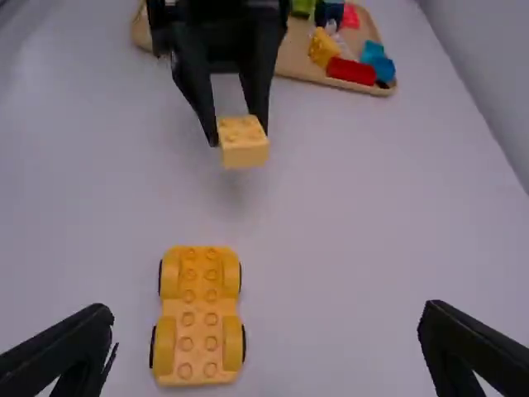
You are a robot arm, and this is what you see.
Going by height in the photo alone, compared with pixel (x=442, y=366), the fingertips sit higher.
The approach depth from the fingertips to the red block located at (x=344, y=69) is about 41.6 cm.
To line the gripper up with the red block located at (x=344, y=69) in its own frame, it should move 10.7 cm right and 4.2 cm up.
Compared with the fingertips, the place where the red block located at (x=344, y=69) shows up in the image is higher.
